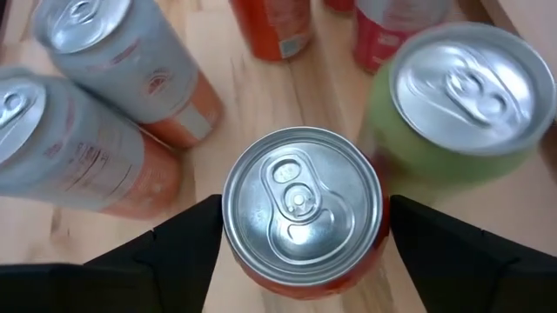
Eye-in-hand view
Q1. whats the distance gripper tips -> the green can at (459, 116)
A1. 6.2cm

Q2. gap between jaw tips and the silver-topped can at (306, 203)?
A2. 1.7cm

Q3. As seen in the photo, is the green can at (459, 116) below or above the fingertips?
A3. above

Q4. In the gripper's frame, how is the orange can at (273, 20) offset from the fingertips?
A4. left 1.7cm, up 8.4cm, forward 15.0cm

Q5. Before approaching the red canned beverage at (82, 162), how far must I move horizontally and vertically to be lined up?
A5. left 12.3cm, up 0.1cm

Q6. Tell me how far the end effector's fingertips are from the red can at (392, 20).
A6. 14.7cm

